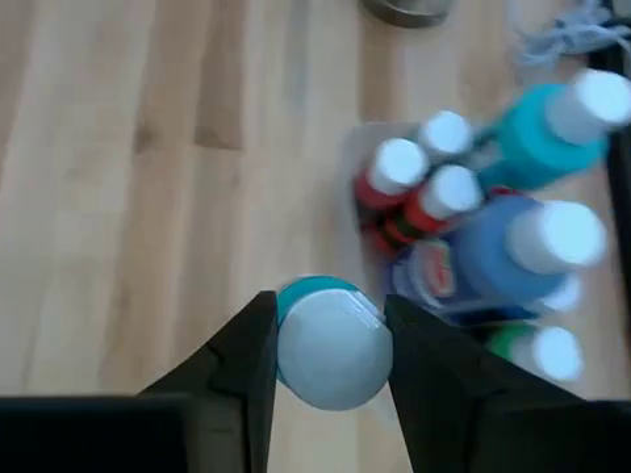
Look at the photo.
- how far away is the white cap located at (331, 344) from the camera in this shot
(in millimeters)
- around 97mm
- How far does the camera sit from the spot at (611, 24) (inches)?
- around 15.1in
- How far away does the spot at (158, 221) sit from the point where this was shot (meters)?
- around 0.305m
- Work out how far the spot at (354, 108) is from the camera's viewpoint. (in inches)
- around 14.2in
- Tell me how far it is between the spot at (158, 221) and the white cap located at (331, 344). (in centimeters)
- around 24.2cm
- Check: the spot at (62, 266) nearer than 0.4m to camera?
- yes
